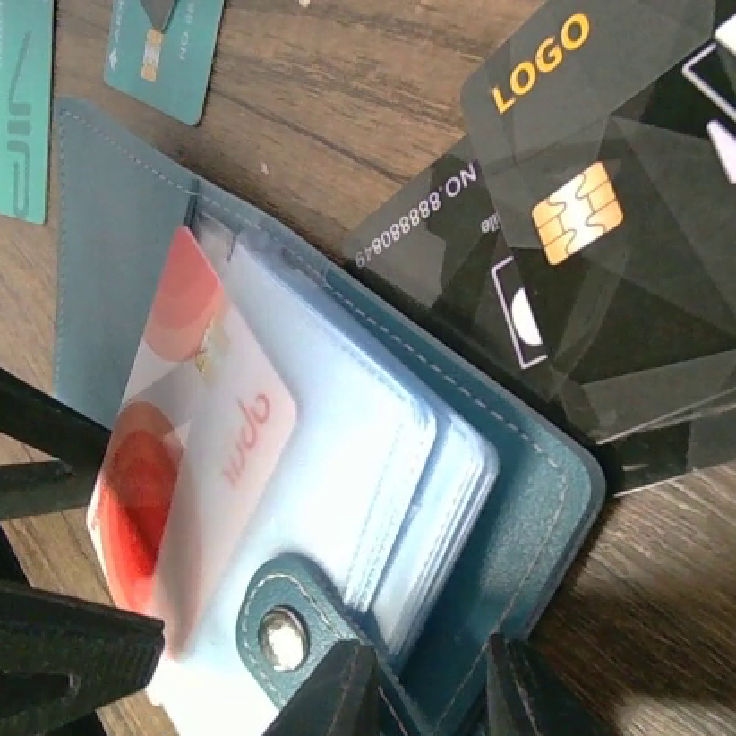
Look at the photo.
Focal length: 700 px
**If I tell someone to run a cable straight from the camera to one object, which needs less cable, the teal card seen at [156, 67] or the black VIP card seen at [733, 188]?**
the black VIP card

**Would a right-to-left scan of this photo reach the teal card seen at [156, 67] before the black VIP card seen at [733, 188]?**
no

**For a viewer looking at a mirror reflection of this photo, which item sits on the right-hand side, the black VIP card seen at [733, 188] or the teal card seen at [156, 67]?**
the teal card

